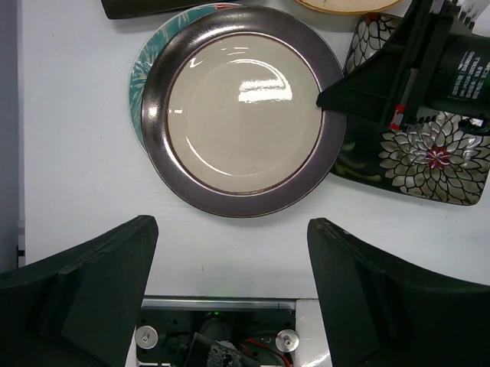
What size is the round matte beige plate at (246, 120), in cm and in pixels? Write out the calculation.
Physical size ≈ 17.2 cm
Opposite edges: (244, 35), (244, 193)
Size in pixels = 193 - 35 = 158 px
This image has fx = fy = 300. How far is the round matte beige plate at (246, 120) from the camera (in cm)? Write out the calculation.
Depth = focal length * physical size / size in pixels = 300 * 17.2 / 158 = 32.7 cm
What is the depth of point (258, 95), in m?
0.34
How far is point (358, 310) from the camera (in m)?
0.09
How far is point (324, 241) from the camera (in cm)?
12.4
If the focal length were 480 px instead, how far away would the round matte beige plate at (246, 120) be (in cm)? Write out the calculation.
Depth = focal length * physical size / size in pixels = 480 * 17.2 / 158 = 52.3 cm
